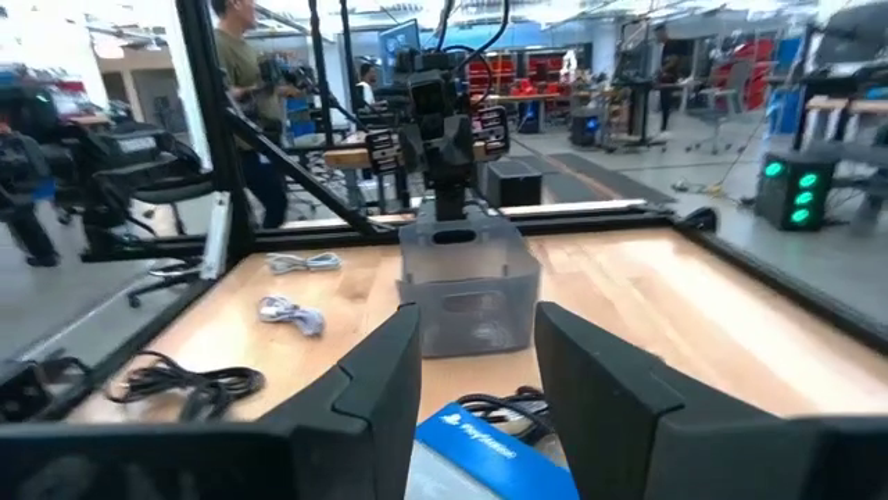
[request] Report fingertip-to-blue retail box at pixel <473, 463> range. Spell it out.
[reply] fourteen centimetres
